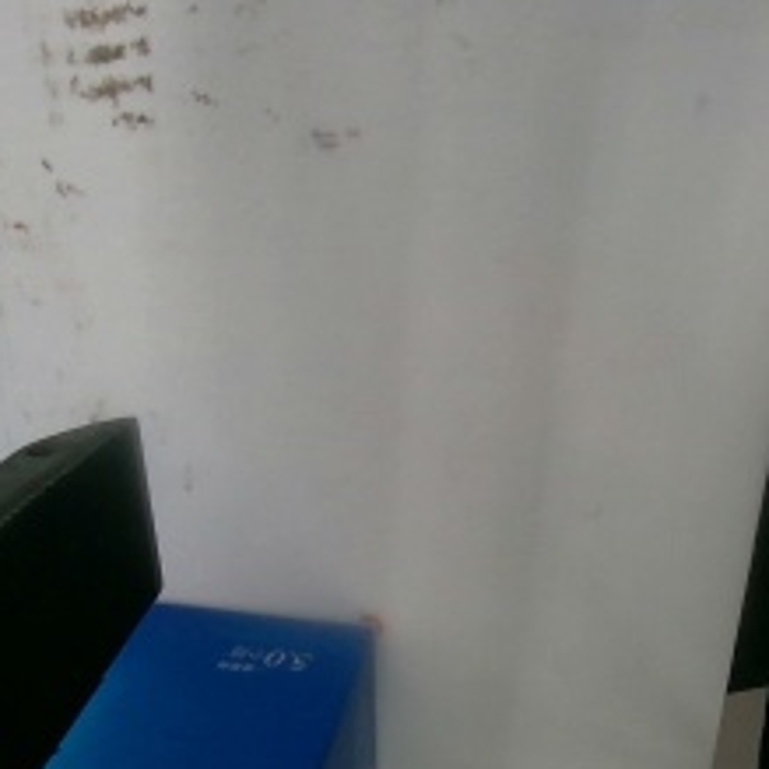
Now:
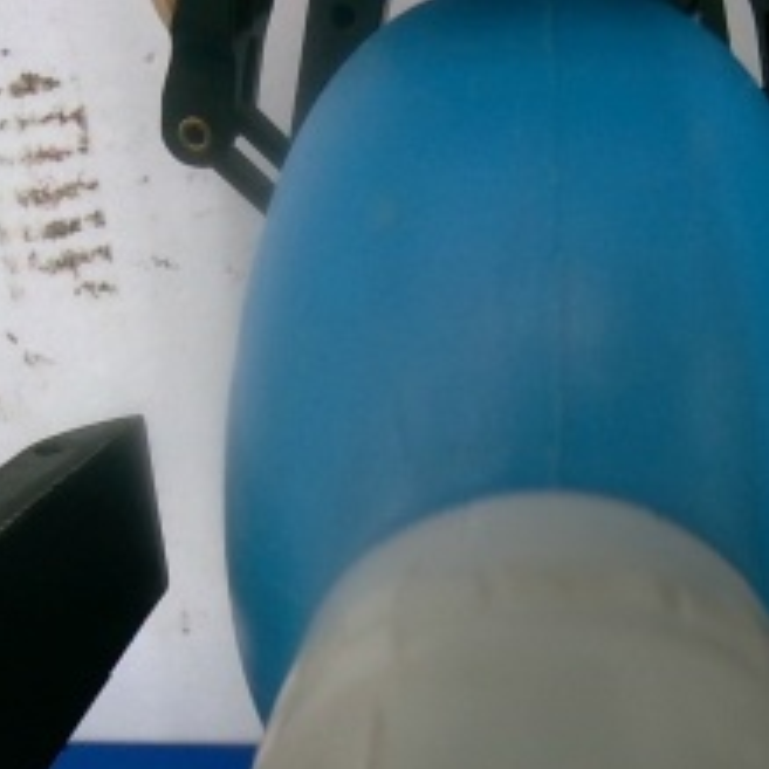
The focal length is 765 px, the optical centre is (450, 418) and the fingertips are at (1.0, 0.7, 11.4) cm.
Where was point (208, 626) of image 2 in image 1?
[211, 486]
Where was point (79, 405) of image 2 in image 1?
[105, 243]
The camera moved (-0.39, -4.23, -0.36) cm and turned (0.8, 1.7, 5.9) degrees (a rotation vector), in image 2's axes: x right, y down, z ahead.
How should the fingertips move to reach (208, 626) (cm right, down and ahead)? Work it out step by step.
Match in image 1: (211, 486)
Lens distortion: small
Without the rotation = (211, 486) rotated by (-0.8, -1.7, -5.9) degrees = (194, 523)
Disparity in y = 523 − 626 = -103 px
Pixels from centre = 523 − 418 = 105 px
Depth = (focal length × move down − pixels from centre × move ahead) / disparity = (765 × (-4.23) − 105 × (-0.36)) / (-103) = (-3235.95 − (-37.8)) / (-103) = -3198.15 / (-103) = 31.1 cm
Right of the camera = (x − centre x) × depth / focal length = (208 − 450) × 31.1 / 765 = -9.8 cm
Down from the camera = (y − centre y) × depth / focal length = (626 − 418) × 31.1 / 765 = 8.5 cm
From the fingertips = (right, down, depth) − fingertips = (-9.8, 8.5, 31.1) − (1.0, 0.7, 11.4) = (-10.8, 7.8, 19.7) cm
Is that point where the fingertips would close? no
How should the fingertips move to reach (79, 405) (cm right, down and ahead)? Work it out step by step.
Match in image 1: (105, 243)
Lens distortion: small
Without the rotation = (105, 243) rotated by (-0.8, -1.7, -5.9) degrees = (62, 290)
Disparity in y = 290 − 405 = -115 px
Pixels from centre = 290 − 418 = -128 px
Depth = (focal length × move down − pixels from centre × move ahead) / disparity = (765 × (-4.23) − (-128) × (-0.36)) / (-115) = (-3235.95 − 46.08) / (-115) = -3282.03 / (-115) = 28.5 cm
Right of the camera = (x − centre x) × depth / focal length = (79 − 450) × 28.5 / 765 = -13.8 cm
Down from the camera = (y − centre y) × depth / focal length = (405 − 418) × 28.5 / 765 = -0.5 cm
From the fingertips = (right, down, depth) − fingertips = (-13.8, -0.5, 28.5) − (1.0, 0.7, 11.4) = (-14.8, -1.2, 17.1) cm
Is that point where the fingertips would close? no
